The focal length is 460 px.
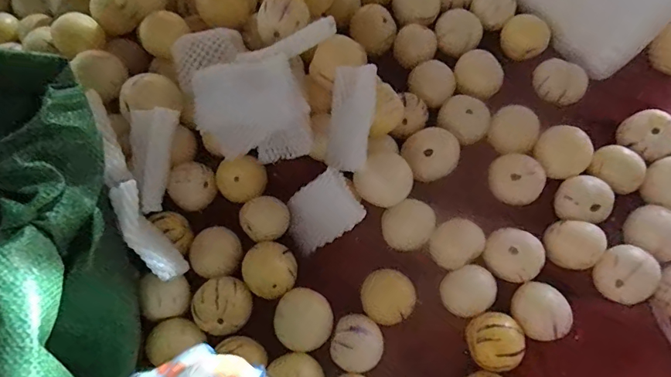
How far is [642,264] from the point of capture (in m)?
0.443

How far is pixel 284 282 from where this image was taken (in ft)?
1.506

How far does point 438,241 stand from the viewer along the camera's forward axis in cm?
47.5

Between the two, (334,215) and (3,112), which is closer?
(3,112)

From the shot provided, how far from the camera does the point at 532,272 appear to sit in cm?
45.6

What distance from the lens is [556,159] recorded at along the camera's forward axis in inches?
19.83

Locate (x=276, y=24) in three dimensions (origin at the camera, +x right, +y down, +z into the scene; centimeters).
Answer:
(-6.4, -17.8, 49.5)

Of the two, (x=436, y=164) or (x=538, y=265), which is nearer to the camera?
(x=538, y=265)

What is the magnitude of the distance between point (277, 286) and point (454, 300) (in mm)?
180

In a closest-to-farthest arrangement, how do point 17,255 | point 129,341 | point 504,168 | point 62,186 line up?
1. point 17,255
2. point 62,186
3. point 129,341
4. point 504,168

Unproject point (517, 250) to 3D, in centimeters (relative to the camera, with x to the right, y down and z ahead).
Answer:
(18.1, 6.2, 45.5)

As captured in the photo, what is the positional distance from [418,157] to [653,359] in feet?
1.015

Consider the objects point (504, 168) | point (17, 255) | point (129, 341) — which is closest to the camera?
point (17, 255)

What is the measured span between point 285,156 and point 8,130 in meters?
0.239

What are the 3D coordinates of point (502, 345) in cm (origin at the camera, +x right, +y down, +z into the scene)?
(15.6, 14.7, 42.6)

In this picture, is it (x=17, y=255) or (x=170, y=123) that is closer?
(x=17, y=255)

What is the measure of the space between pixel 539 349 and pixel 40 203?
484 mm

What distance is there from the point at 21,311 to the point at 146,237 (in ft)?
0.378

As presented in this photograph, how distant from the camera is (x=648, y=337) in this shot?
458 millimetres

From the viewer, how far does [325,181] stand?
1.478ft

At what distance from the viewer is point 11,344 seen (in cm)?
31.7

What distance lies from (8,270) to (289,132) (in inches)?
10.33

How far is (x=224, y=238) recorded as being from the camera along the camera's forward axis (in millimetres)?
481
